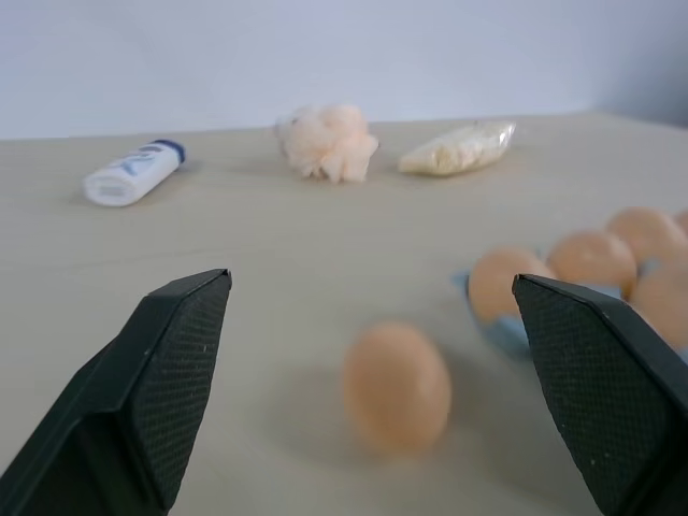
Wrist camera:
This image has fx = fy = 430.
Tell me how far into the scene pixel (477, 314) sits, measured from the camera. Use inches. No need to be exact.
roughly 8 inches
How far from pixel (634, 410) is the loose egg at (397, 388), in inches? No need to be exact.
roughly 3 inches
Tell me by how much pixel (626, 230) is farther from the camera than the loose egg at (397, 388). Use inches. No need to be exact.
roughly 3 inches
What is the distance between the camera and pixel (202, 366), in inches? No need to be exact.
roughly 3 inches
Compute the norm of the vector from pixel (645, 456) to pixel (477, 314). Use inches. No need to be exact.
roughly 5 inches
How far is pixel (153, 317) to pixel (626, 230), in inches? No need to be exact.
roughly 10 inches
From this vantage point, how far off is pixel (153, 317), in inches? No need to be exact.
roughly 3 inches
